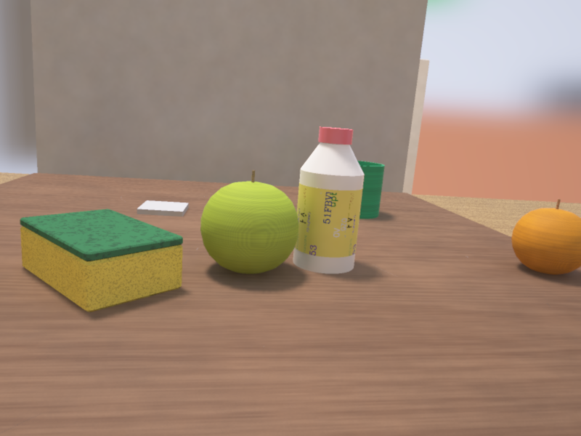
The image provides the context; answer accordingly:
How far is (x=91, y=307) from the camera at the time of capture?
0.292 metres

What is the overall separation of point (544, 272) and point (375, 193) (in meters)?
0.256

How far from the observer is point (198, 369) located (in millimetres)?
238

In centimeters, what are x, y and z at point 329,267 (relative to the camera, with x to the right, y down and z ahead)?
(3.4, 4.3, 40.4)

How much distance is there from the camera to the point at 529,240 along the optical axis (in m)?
0.440

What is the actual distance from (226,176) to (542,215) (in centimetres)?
61.8

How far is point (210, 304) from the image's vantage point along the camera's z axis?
320 millimetres

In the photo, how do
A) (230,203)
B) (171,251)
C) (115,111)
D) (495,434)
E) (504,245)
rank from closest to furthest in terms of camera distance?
(495,434), (171,251), (230,203), (504,245), (115,111)

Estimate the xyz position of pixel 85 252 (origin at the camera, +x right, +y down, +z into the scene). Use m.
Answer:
(-0.128, 0.022, 0.284)

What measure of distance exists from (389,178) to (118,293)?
0.766 meters

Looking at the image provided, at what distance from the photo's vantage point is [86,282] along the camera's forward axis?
0.287 meters

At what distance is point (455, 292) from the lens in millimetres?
383

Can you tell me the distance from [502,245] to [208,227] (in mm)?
383

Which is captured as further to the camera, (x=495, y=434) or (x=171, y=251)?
(x=171, y=251)

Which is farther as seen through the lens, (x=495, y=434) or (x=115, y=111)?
(x=115, y=111)

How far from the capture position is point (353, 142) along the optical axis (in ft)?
3.124

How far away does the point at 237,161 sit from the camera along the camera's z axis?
923 millimetres

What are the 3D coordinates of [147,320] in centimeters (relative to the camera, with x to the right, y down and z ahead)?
(-9.1, 6.5, 28.8)

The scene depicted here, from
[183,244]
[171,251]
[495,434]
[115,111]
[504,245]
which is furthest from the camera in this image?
[115,111]

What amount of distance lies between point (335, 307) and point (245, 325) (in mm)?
73

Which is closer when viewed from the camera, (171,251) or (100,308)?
(100,308)

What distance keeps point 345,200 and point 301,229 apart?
0.049 m

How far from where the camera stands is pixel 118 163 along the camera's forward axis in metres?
0.888
